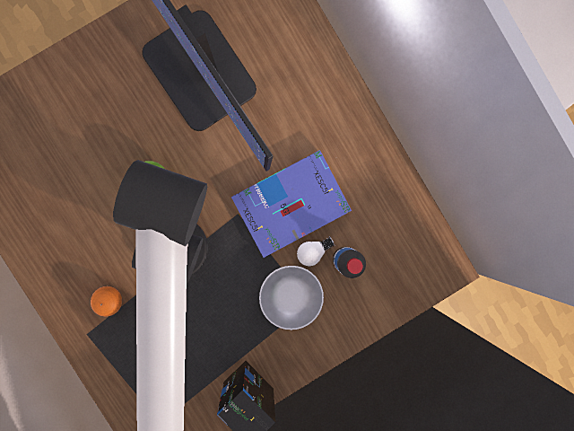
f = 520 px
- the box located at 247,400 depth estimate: 38.1 in
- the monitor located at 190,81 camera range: 43.9 in
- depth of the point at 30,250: 44.0 in
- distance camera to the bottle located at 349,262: 40.7 in
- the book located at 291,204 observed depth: 43.7 in
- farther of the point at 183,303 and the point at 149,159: the point at 149,159
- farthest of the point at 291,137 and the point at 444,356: the point at 444,356
